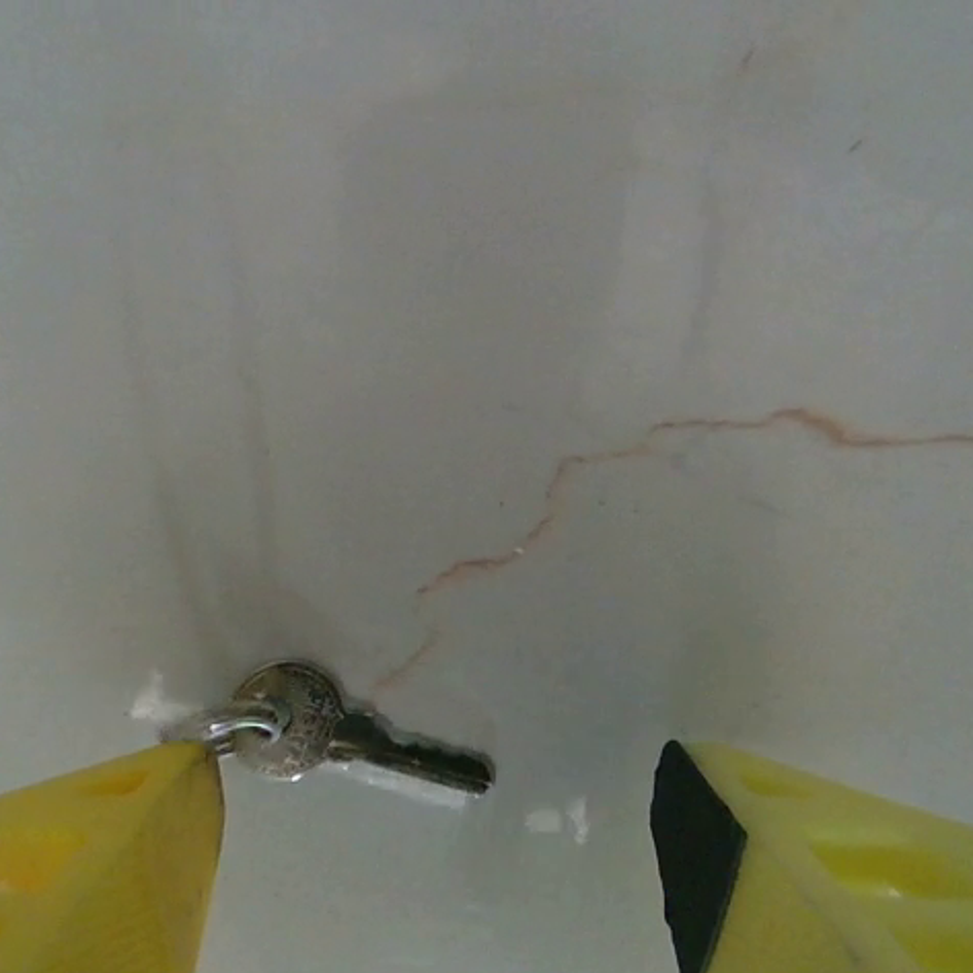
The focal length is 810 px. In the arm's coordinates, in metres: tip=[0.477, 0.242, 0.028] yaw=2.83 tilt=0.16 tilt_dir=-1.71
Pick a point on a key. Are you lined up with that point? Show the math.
Key: pixel (332, 737)
Where the gripper would land: (443, 741)
Error right in the image ≈ -0.014 m
Error up in the image ≈ 0.001 m
Image right, in the arm's axes = (cos(yaw), sin(yaw)) = (cos(2.83), sin(2.83)) = (-0.952, 0.307)
Image up, in the arm's axes = (-sin(yaw), cos(yaw)) = (-0.307, -0.952)
Move = error right * image right + error up * image up = -0.014 * (-0.952, 0.307) + 0.001 * (-0.307, -0.952) = (0.013, -0.005) m
Goal = tip + move = (0.477, 0.242) + (0.013, -0.005) = (0.490, 0.237) m
Distance to move = sqrt(0.013^2 + (-0.005)^2) = 0.014 m
Lined up (within 0.02 m)? 0.014 < 0.02, so yes
